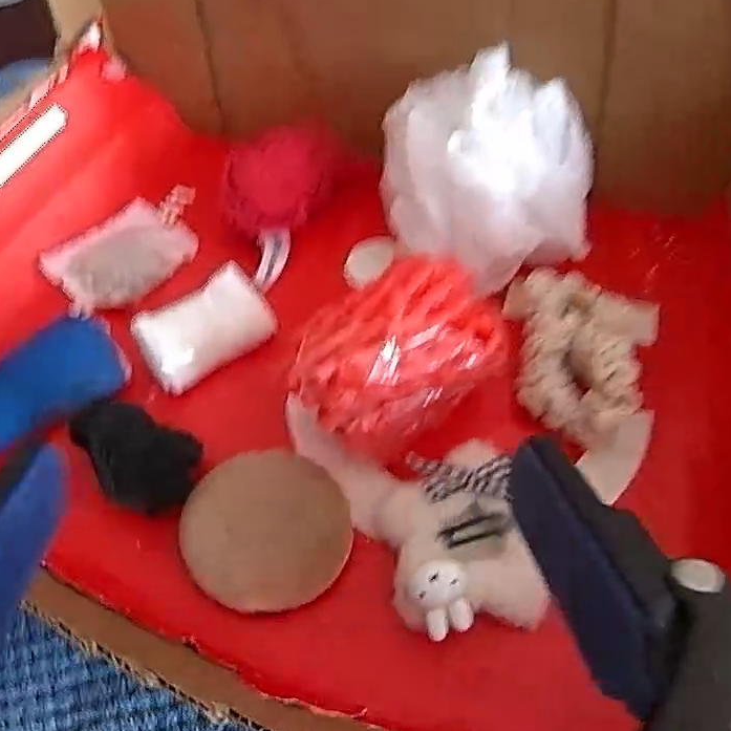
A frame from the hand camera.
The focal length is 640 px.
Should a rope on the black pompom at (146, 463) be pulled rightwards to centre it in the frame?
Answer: yes
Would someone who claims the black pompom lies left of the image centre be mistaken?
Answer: no
